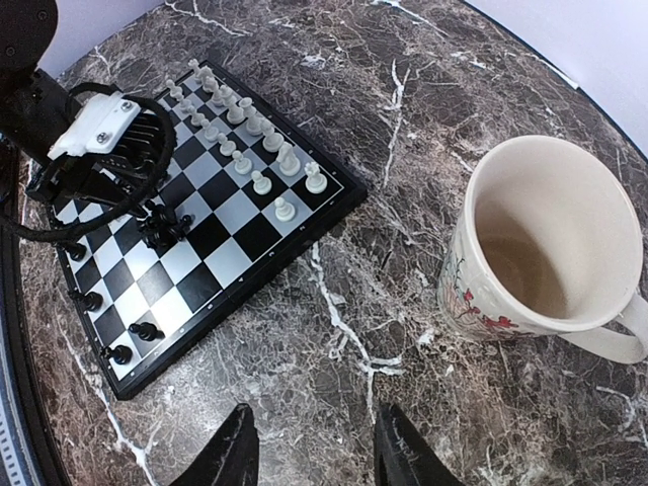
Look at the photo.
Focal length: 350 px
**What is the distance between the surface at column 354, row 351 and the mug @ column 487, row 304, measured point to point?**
About 0.133 m

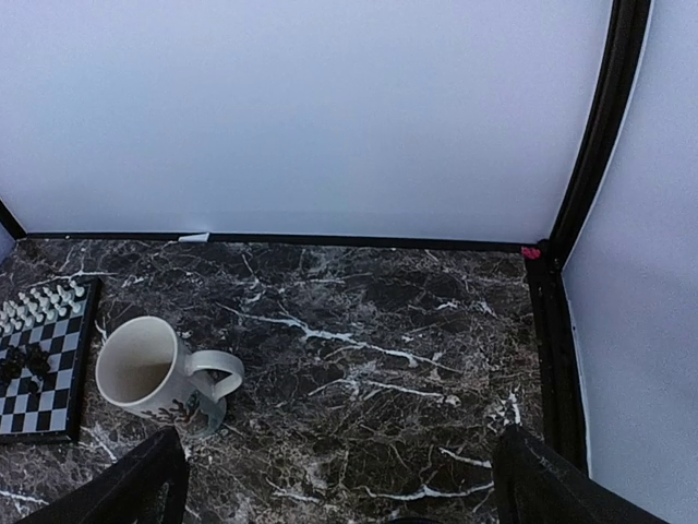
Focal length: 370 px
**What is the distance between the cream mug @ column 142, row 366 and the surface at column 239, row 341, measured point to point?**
About 0.139 m

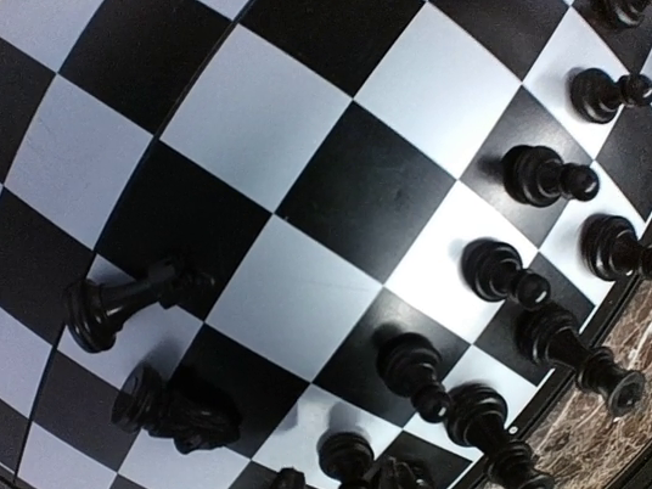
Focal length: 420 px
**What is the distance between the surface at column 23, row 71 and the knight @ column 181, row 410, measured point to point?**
About 0.094 m

